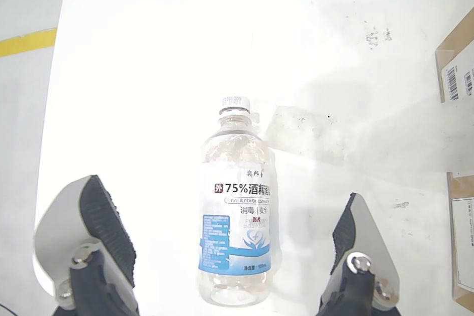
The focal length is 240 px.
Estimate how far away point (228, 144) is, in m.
0.20
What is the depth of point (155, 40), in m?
0.29
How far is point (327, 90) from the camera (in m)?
0.24
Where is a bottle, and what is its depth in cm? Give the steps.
Pixel: (234, 261)
Endpoints: (234, 306), (238, 96)
Span in pixels = √((238 - 234)² + (306 - 96)²) = 210 px
Real span ≈ 17.7 cm
Depth = focal length × real span / span in pixels = 240 × 17.7 / 210 = 20.2 cm
